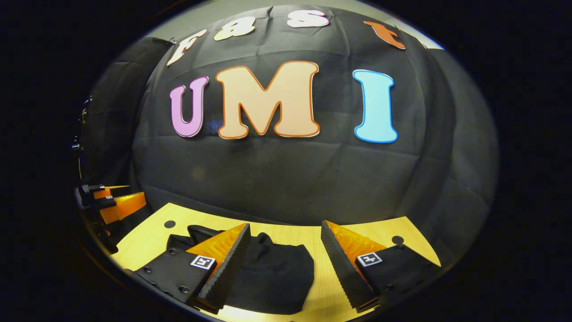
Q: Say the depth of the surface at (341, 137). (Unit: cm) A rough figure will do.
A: The surface at (341, 137) sits about 41 centimetres away.
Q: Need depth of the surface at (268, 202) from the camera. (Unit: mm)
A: It's roughly 526 millimetres from the lens.
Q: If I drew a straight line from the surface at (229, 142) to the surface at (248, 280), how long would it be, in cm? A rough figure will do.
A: Best guess: 47 centimetres.
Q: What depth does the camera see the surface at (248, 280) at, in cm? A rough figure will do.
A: Estimated at 24 centimetres.
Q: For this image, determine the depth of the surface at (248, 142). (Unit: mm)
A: I'd estimate 470 millimetres.
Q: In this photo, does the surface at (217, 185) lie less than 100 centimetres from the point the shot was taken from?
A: yes
